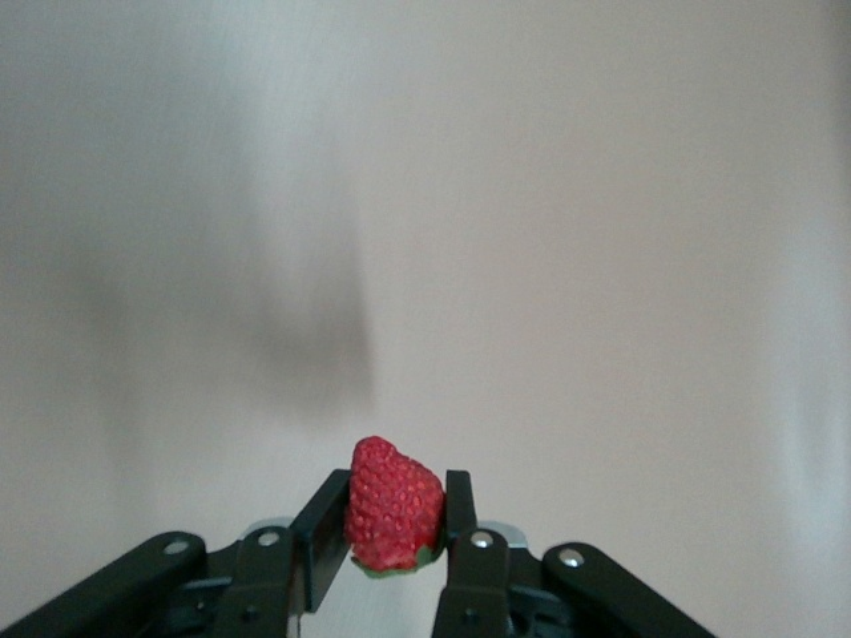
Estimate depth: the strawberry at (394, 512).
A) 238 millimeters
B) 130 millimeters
B
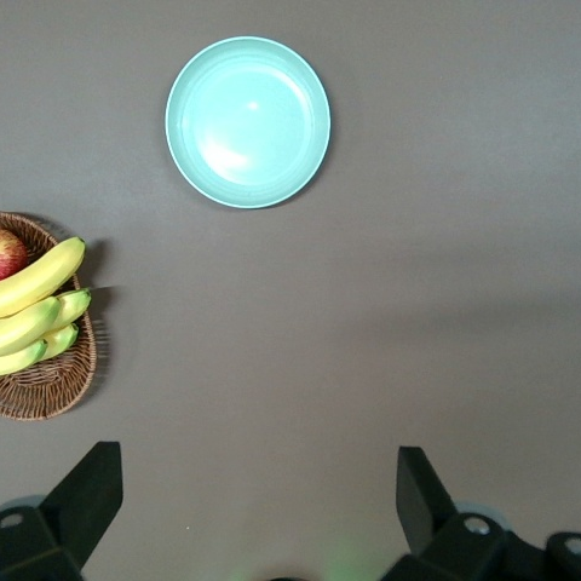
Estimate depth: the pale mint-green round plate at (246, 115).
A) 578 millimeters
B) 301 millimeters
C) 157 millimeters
A
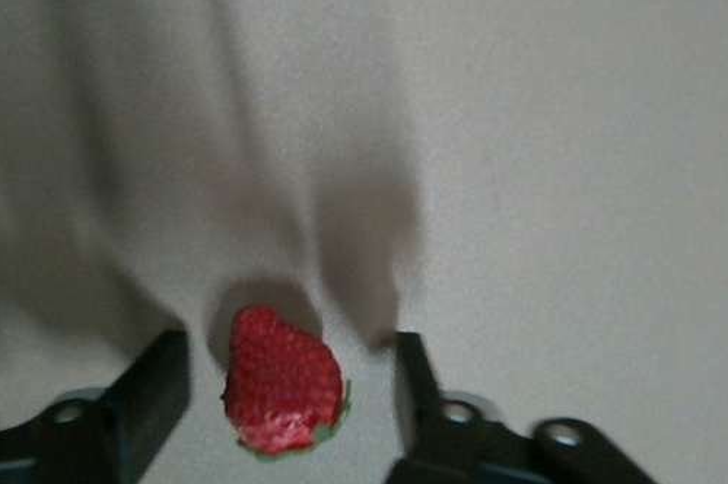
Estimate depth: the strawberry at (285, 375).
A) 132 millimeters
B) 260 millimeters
A
